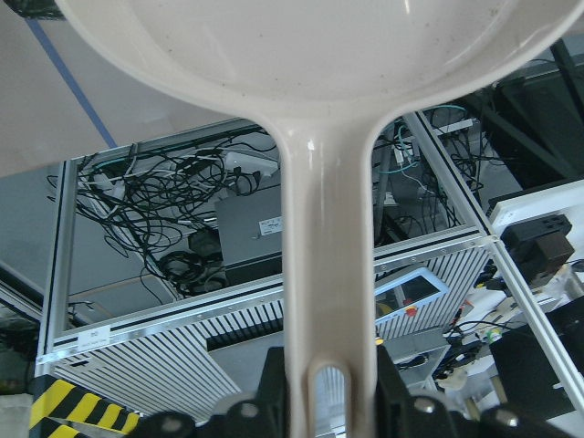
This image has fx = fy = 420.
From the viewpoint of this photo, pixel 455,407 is 12.1 cm away.
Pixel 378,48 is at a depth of 18.5 cm.
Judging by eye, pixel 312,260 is 14.4 cm from the camera.
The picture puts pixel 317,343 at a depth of 14.2 cm.
